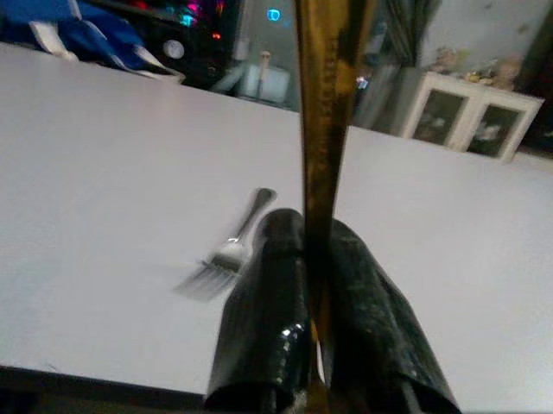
<question>Tell me how far into the scene the fork seen at [227, 254] sits, measured from the camera. Use cm. Tell me briefly.</question>
<answer>About 26.6 cm from the camera.</answer>
<question>Tell me how far into the scene the spot at [240, 238] sits, measured from the camera. Use cm. Tell me briefly.</question>
<answer>About 28.9 cm from the camera.</answer>
<question>Tell me how far into the scene the spot at [229, 322] sits, measured from the camera. Use cm. Tell me briefly.</question>
<answer>About 6.5 cm from the camera.</answer>
<question>Tell me how far into the scene the spot at [264, 220] sits, measured from the camera. Use cm. Tell me briefly.</question>
<answer>About 9.4 cm from the camera.</answer>
